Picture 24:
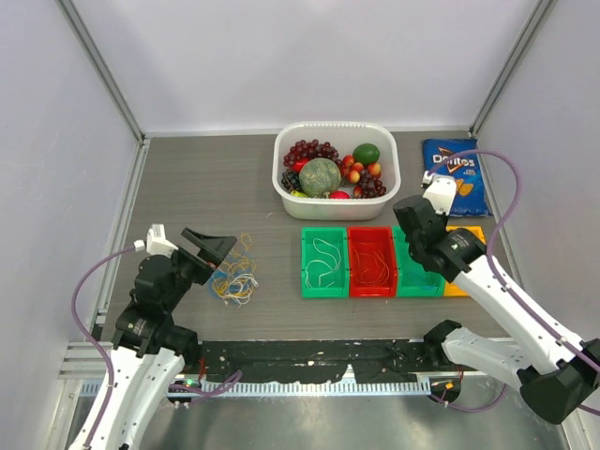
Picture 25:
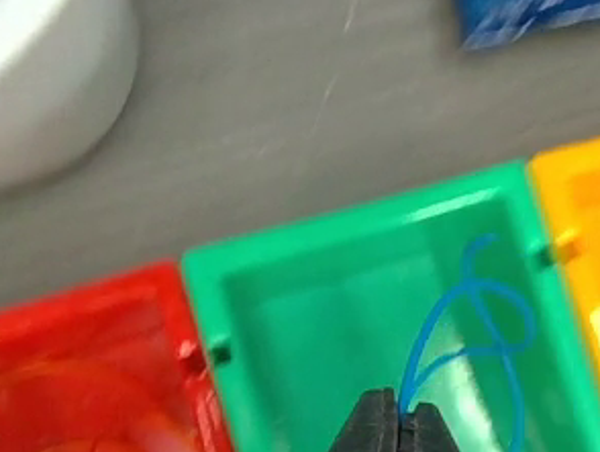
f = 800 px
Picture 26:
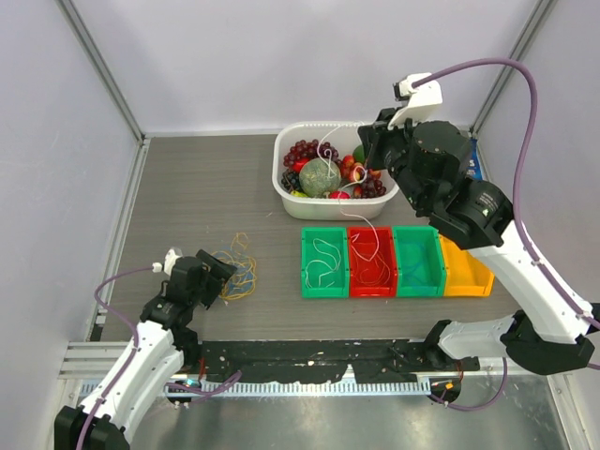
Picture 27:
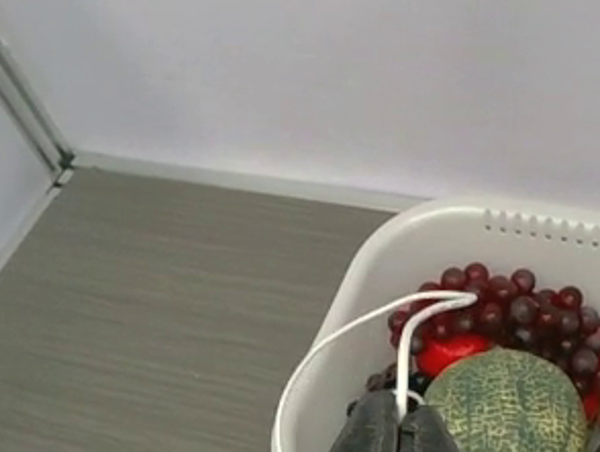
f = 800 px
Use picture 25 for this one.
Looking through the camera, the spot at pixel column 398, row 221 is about 27 cm away.
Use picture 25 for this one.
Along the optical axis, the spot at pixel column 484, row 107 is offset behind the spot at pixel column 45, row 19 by 15 cm.
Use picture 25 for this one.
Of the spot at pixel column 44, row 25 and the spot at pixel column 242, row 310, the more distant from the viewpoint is the spot at pixel column 242, row 310.
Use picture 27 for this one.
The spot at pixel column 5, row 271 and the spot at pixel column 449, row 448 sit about 86 cm from each other.
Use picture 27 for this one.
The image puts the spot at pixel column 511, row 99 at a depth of 70 cm.
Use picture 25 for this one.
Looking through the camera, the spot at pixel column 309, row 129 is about 36 cm away.
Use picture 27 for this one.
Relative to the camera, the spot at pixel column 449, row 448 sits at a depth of 11 cm.
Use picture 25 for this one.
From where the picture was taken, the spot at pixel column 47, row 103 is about 28 cm away.
